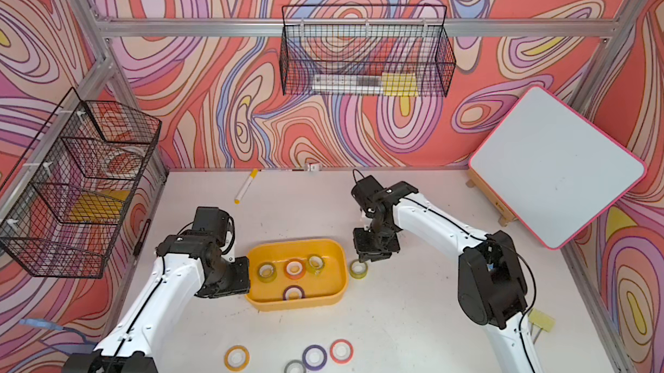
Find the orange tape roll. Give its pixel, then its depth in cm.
(237, 358), 86.8 cm
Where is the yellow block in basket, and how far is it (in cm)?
(93, 207), 73.0 cm
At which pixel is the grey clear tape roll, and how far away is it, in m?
(294, 371), 0.845 m
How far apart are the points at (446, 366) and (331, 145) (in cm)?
68.1
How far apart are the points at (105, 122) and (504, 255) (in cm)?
94.5
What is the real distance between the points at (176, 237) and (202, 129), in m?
0.620
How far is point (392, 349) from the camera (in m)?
0.879
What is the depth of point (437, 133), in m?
1.167
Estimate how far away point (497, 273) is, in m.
0.632
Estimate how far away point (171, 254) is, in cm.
57.9
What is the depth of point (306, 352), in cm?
87.0
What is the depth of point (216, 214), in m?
0.698
